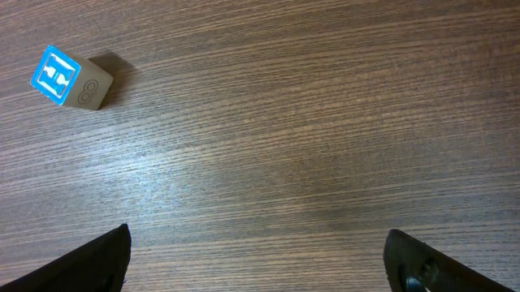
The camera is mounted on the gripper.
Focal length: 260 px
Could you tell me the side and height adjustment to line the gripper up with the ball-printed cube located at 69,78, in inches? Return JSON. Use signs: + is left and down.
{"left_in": 4.9, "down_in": -1.6}

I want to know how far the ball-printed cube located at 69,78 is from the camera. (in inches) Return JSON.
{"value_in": 6.8}

